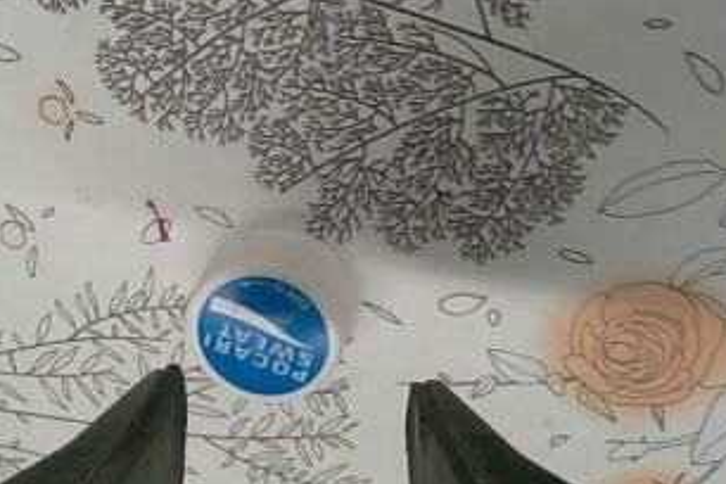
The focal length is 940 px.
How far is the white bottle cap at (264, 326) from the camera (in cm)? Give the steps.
Real size: about 3.1 cm
Endpoints: (230, 388), (312, 240)
Size in pixels = sqrt((312 - 230)^2 + (388 - 240)^2) = 169 px
Depth = focal length * real size / size in pixels = 940 * 3.1 / 169 = 17.2 cm
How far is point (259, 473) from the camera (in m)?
0.200
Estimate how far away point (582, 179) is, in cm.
16.1
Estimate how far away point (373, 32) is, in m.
0.157
